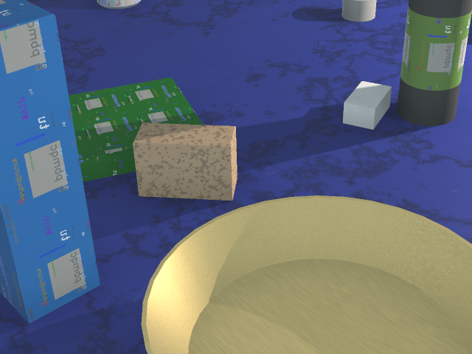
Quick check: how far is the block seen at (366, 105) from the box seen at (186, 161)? Approximately 21.4 centimetres.
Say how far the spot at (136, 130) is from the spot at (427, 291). Approximately 31.7 centimetres.
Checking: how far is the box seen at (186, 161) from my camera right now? Approximately 63.0 centimetres.
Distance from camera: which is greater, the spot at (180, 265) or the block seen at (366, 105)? The block seen at (366, 105).
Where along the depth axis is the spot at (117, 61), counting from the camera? Approximately 90.2 centimetres.
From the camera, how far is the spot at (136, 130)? Approximately 70.7 centimetres.
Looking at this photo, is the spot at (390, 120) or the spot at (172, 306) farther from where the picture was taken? The spot at (390, 120).
